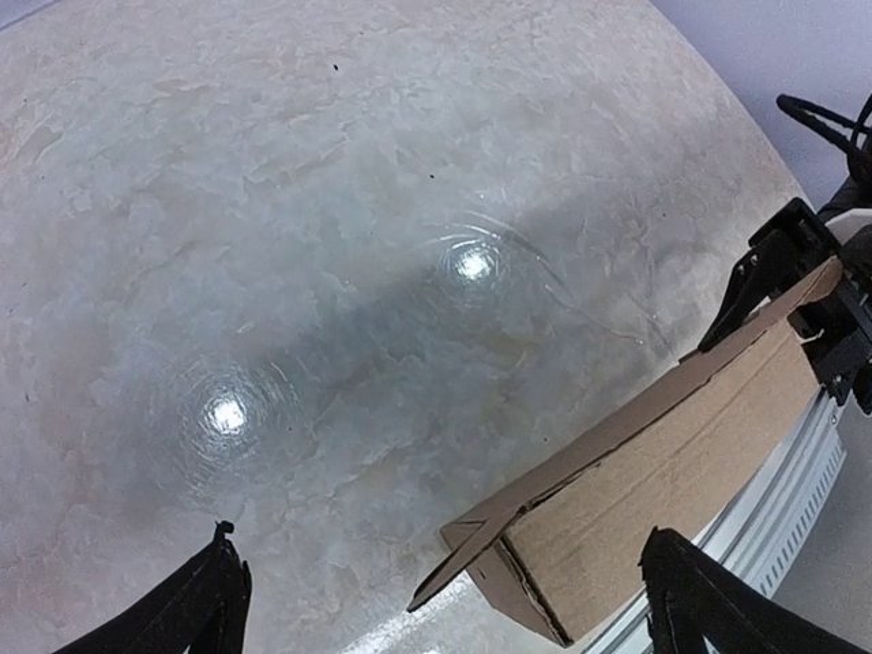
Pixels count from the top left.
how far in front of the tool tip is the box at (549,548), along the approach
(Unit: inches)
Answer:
1.3
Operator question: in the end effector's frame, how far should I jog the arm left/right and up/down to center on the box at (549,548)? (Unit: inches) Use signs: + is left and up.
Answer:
(-1.4, -1.6)
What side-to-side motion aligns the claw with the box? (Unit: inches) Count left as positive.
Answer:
-1.4
